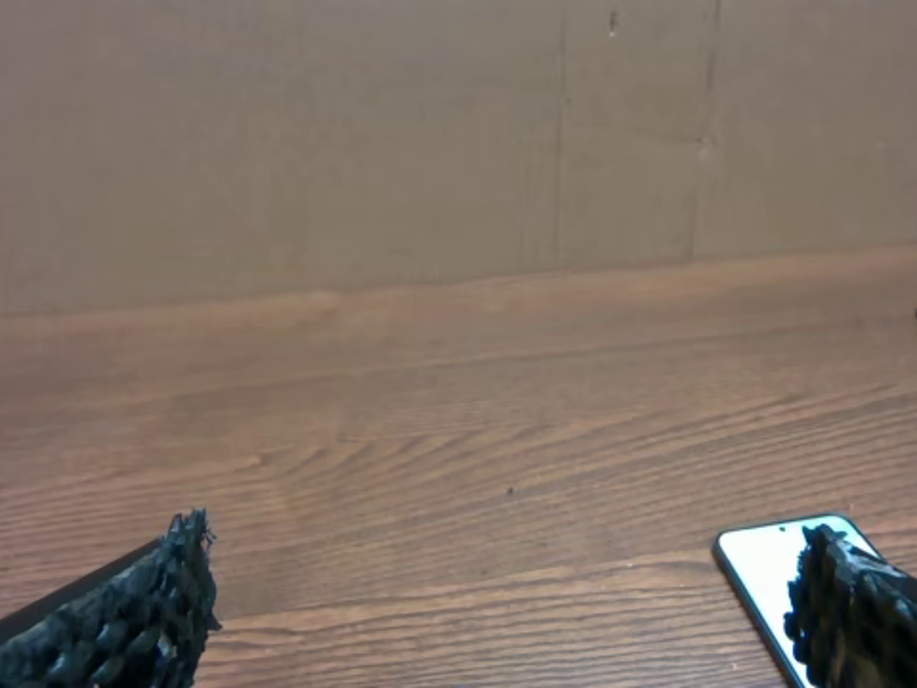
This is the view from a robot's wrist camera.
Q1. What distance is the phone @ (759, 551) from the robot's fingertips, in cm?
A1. Approximately 25.5 centimetres.

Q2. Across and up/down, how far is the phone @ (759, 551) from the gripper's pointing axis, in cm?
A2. 12.3 centimetres right, 15.5 centimetres down.

